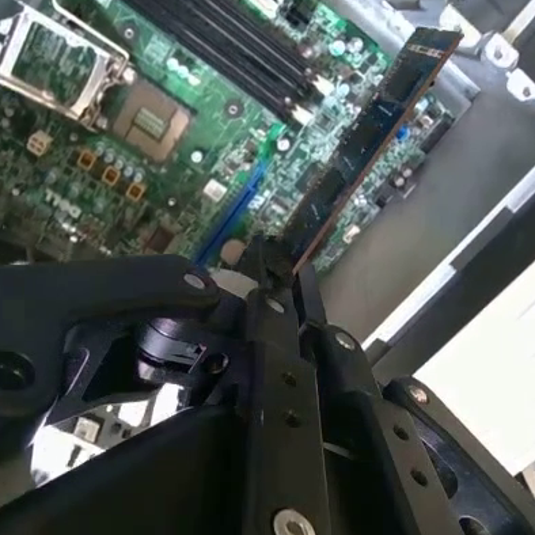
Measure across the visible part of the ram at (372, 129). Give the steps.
Actual size ≈ 7.0 cm
Opposite edges: (289, 252), (439, 31)
Size in pixels = √((439 - 289)² + (252 - 31)²) = 267 px
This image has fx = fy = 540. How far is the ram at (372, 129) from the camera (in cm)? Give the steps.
Distance from the camera = focal length × actual size / size in pixels = 540 × 7.0 / 267 = 14.2 cm
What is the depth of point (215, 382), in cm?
10.9
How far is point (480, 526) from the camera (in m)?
0.094
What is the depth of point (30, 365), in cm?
7.2
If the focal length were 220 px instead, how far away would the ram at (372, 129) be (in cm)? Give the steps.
Distance from the camera = focal length × actual size / size in pixels = 220 × 7.0 / 267 = 5.8 cm
